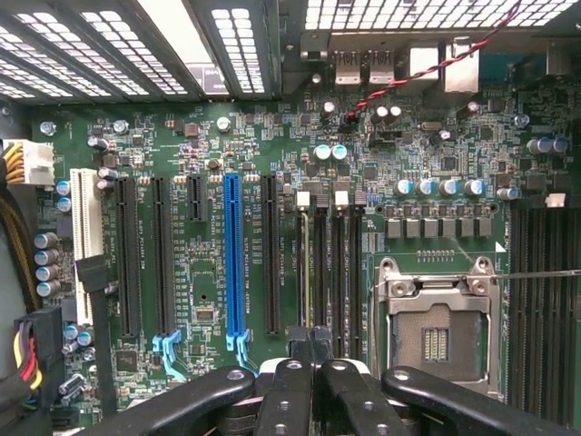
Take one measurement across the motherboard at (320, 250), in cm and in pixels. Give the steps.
Physical size ≈ 30.8 cm
Edge pixels: (39, 266), (568, 236)
Size in pixels = √((568 - 39)² + (266 - 236)²) = 530 px
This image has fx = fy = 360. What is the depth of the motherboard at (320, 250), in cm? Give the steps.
Depth = focal length × physical size / size in pixels = 360 × 30.8 / 530 = 20.9 cm
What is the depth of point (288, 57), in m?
0.184
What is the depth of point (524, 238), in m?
0.205
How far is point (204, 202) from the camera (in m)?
0.202
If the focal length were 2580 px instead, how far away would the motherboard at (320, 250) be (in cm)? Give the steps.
Depth = focal length × physical size / size in pixels = 2580 × 30.8 / 530 = 149.9 cm
